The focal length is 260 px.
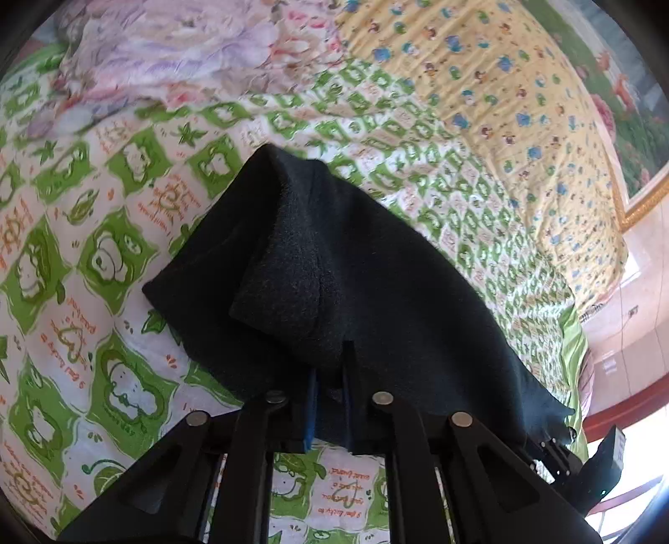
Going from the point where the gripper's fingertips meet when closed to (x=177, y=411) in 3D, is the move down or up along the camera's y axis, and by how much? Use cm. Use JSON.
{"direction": "down", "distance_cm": 2.5}

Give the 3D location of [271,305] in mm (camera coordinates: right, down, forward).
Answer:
(-23, 11, 96)

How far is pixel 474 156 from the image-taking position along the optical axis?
16.29 inches

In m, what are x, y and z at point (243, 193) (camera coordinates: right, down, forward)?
(-0.049, -0.046, 0.131)

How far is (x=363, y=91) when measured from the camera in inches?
13.29

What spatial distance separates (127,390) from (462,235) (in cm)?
39.5

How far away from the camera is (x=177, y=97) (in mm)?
140

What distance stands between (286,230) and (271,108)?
0.619ft

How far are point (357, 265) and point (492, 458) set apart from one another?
11.6cm

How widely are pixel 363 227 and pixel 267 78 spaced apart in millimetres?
233

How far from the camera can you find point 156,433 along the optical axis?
7.7cm

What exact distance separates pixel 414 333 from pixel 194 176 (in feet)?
0.557

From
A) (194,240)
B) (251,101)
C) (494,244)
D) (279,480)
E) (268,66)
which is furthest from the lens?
(494,244)

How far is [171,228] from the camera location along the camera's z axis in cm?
12.2

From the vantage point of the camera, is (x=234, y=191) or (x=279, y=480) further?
(x=234, y=191)

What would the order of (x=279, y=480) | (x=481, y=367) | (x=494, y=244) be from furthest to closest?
(x=494, y=244)
(x=481, y=367)
(x=279, y=480)

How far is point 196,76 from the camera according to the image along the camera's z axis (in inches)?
6.52

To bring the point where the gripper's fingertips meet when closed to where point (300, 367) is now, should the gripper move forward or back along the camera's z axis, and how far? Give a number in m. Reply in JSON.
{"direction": "back", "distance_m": 0.034}

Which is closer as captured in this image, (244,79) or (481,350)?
(481,350)

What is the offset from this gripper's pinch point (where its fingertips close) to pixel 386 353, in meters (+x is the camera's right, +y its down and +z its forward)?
(0.030, 0.007, 0.002)

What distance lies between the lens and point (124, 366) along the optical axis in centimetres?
7.9

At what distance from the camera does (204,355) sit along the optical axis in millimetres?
103

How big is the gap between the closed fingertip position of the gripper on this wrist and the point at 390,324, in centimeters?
3.5

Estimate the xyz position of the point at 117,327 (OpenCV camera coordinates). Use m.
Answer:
(-0.098, 0.023, 0.085)

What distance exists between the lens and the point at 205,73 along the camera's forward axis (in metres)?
0.174

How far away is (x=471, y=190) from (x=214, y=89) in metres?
0.414

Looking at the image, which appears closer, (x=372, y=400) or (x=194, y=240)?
(x=372, y=400)
